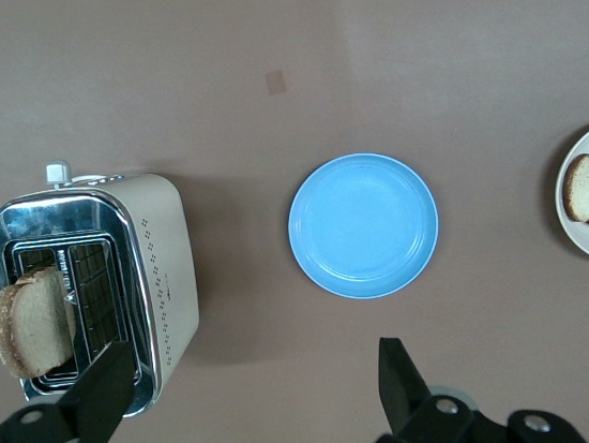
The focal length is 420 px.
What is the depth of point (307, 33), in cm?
54.7
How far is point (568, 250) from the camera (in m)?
0.57
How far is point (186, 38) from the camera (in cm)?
55.4
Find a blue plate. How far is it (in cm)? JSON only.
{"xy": [363, 218], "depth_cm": 56.9}
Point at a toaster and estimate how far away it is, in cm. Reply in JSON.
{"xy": [111, 233], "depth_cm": 40.5}
